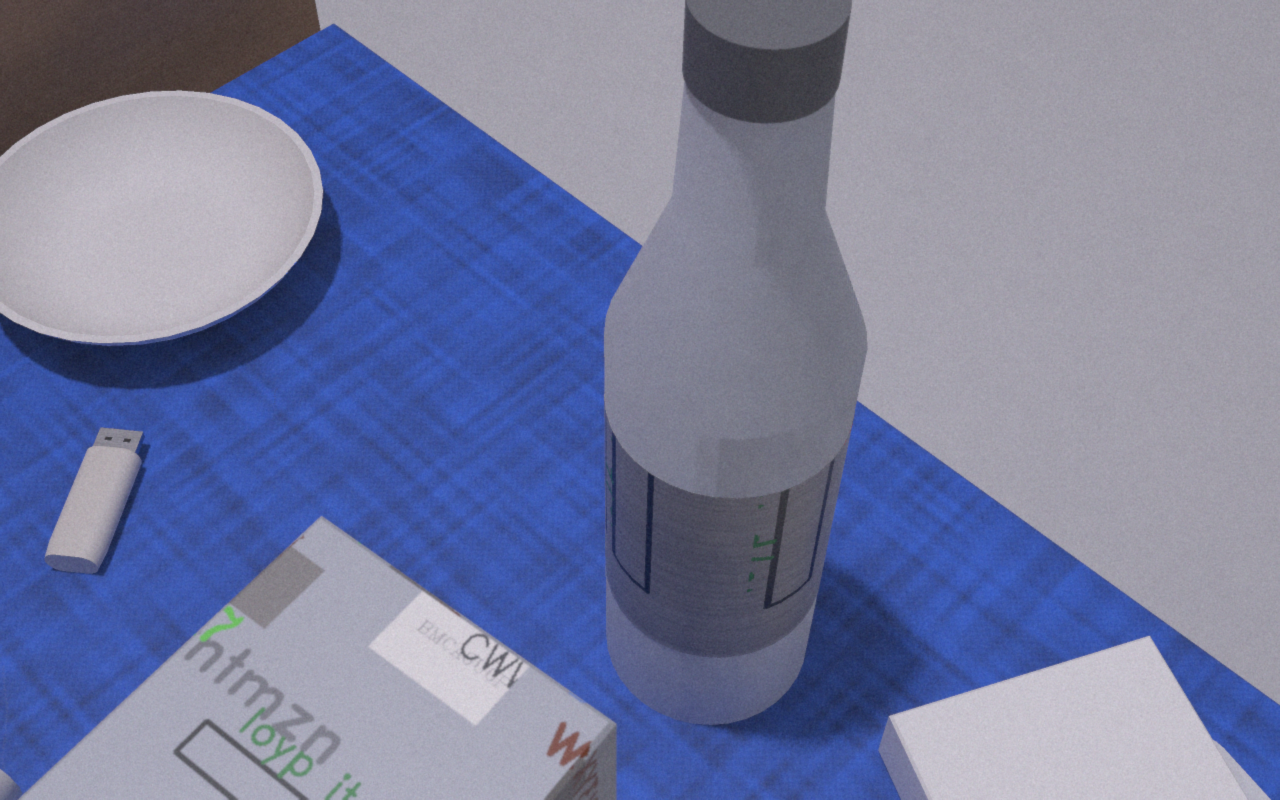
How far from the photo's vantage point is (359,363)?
0.518 m

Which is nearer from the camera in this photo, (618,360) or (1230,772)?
(618,360)

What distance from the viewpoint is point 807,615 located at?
0.417m

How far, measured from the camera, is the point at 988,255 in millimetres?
1736

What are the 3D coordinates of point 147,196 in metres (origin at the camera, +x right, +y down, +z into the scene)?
(-0.181, -0.075, 0.560)

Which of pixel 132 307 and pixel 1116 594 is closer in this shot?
pixel 1116 594

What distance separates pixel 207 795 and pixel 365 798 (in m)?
0.021

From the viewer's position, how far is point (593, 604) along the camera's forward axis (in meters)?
0.462

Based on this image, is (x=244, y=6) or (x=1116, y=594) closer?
(x=1116, y=594)

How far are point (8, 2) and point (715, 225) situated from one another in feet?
1.188

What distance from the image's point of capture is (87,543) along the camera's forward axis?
46.1 cm

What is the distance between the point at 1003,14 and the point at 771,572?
1776 millimetres

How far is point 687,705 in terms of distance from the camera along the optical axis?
43.0 centimetres

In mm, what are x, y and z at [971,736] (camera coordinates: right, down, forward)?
(89, 91, 411)

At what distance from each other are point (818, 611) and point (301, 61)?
1.037 feet

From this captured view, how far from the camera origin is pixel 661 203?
1.780 metres

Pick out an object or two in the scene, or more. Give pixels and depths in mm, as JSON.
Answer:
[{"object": "bowl", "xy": [151, 216], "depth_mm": 554}]

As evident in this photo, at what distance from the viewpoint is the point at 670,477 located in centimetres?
34.7
